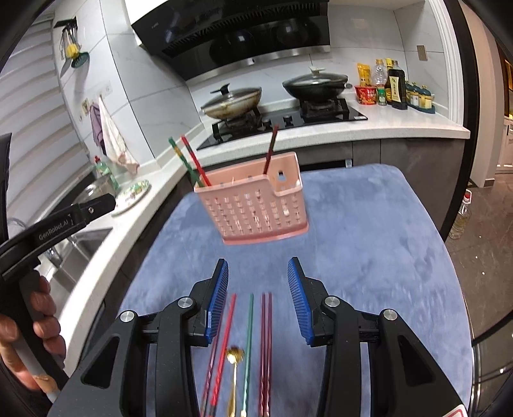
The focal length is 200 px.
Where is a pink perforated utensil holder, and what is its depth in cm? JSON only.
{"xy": [256, 205], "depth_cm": 34.9}
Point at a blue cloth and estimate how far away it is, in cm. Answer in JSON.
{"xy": [369, 231], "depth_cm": 34.2}
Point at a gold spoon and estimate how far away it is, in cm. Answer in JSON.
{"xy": [235, 356], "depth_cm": 23.2}
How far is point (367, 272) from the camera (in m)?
0.283
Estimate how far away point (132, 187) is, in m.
0.710
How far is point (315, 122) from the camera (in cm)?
72.4
